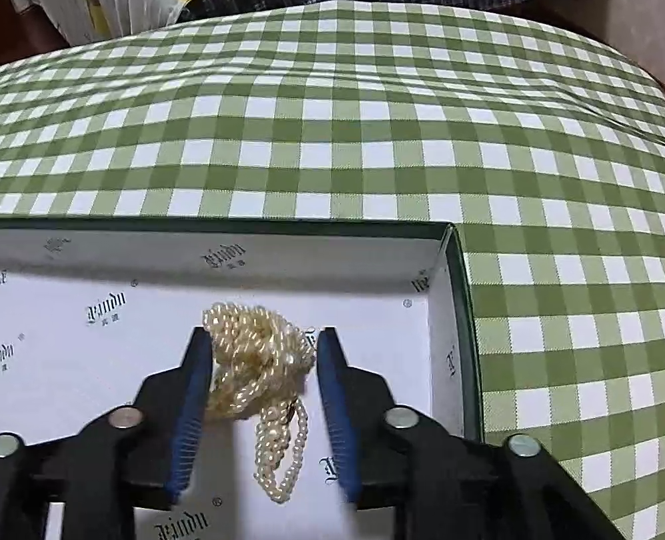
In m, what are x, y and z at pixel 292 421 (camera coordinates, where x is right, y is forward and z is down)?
(-0.012, 0.130, 0.051)

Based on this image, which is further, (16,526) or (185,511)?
(185,511)

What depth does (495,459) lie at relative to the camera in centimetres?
7.6

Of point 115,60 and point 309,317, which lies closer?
point 309,317

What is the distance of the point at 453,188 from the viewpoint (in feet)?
0.59

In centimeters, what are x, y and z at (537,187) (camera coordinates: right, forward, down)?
(10.2, 18.1, -3.8)

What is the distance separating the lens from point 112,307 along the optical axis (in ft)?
0.49

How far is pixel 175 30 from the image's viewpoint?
0.29m

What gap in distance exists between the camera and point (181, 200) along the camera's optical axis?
0.585ft

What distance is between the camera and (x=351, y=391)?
0.309ft

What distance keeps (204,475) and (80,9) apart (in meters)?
0.75

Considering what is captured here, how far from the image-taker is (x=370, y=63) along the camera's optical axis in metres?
0.26

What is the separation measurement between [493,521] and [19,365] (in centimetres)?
17.7

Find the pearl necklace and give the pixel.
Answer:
(259, 369)

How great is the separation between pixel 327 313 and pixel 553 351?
0.09m

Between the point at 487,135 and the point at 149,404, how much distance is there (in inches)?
7.43

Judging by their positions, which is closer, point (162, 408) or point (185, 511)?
point (162, 408)

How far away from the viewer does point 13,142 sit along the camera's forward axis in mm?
209
